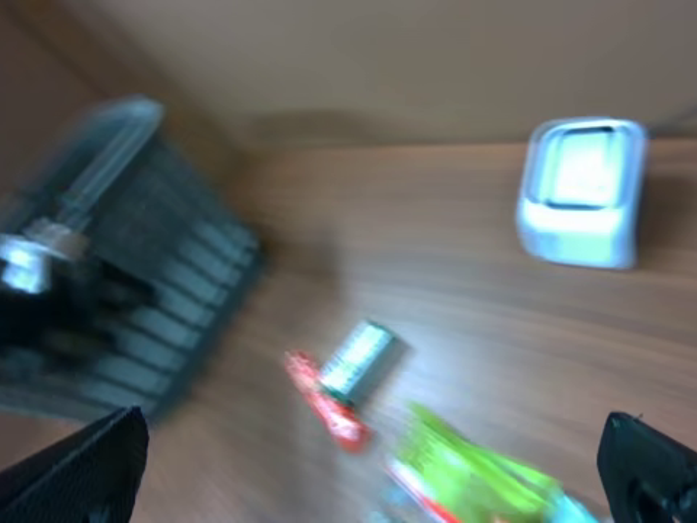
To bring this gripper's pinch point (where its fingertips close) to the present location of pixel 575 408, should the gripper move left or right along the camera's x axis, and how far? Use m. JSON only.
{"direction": "right", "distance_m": 0.187}

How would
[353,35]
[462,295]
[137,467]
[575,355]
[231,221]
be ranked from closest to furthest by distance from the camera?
1. [137,467]
2. [575,355]
3. [462,295]
4. [353,35]
5. [231,221]

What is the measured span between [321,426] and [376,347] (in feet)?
0.340

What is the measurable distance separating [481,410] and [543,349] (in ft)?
0.266

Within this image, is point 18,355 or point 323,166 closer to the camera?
point 18,355

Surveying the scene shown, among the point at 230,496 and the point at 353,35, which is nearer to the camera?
the point at 230,496

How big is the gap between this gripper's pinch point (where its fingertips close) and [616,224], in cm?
37.8

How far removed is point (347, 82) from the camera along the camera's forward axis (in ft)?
2.163

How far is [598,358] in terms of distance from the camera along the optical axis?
0.399 metres

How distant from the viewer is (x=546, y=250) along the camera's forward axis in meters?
0.469

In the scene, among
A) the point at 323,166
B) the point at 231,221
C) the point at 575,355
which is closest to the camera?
the point at 575,355

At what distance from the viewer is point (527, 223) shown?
1.484ft

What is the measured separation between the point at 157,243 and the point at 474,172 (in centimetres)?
41.5

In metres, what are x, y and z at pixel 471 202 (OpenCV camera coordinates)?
(0.151, -0.072, 0.572)

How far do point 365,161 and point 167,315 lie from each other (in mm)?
361

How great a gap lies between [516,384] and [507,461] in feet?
0.229

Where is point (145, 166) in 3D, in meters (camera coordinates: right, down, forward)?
(-0.248, -0.117, 0.590)

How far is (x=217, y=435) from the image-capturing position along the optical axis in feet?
1.893

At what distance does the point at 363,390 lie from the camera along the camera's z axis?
49.8cm

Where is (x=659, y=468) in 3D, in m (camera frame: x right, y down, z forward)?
(0.050, 0.033, 0.073)

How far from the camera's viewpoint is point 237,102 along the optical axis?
836 mm

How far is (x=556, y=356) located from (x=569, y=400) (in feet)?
0.135

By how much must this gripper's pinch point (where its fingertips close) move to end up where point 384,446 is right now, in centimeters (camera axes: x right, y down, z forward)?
(3.0, 14.6, 36.4)

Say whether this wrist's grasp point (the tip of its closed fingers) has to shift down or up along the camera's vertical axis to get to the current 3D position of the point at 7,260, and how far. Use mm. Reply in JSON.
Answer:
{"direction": "up", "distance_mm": 35}

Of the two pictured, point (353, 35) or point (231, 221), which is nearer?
point (353, 35)

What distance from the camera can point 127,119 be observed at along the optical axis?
646mm

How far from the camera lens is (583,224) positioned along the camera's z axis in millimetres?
414
